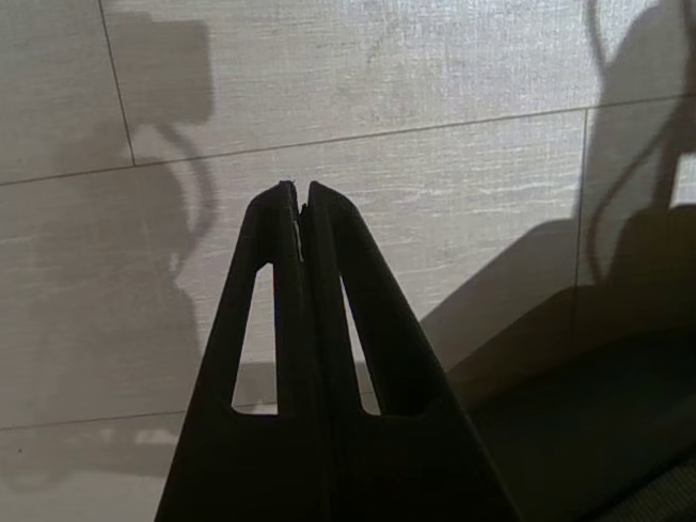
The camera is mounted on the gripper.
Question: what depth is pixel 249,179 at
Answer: Roughly 0.442m.

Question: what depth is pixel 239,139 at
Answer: Roughly 0.430m.

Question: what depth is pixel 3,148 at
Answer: Roughly 0.412m.

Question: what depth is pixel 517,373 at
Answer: Roughly 0.533m.

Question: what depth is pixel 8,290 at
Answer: Roughly 0.456m.

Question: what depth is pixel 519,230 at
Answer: Roughly 0.482m.

